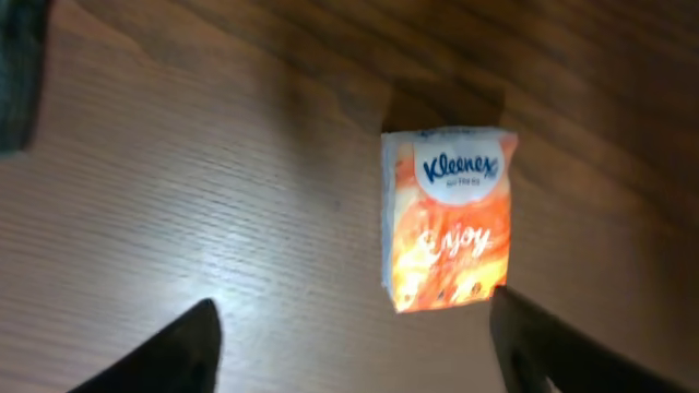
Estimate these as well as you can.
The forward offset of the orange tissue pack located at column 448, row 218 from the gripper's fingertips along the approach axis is two inches.
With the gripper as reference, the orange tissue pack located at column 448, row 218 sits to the right.
